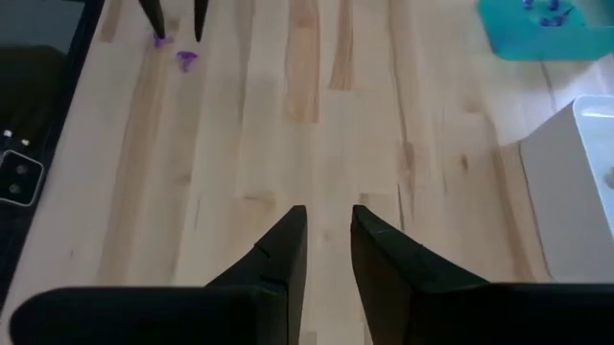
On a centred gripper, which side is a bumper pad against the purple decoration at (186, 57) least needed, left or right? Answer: Right.
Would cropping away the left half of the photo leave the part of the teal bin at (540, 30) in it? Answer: Yes.
